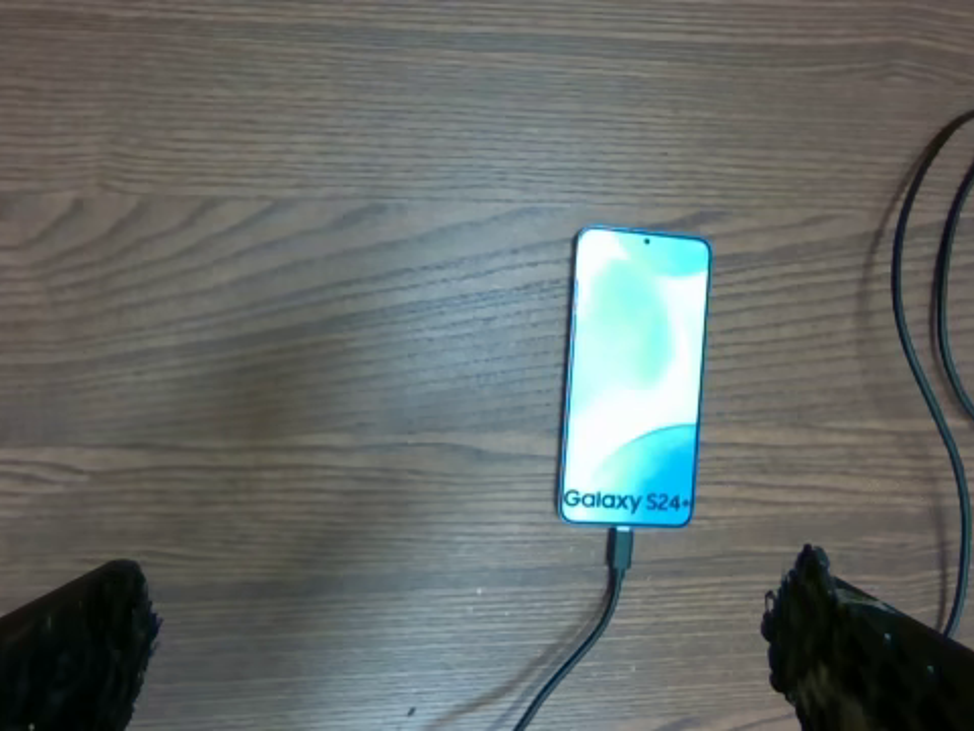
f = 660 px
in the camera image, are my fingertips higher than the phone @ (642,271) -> No
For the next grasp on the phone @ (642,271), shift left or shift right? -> Right
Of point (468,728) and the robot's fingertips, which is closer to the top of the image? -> The robot's fingertips
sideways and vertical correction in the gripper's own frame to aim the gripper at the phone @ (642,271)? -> 90 mm right and 37 mm down
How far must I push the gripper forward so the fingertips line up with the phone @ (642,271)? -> 268 mm
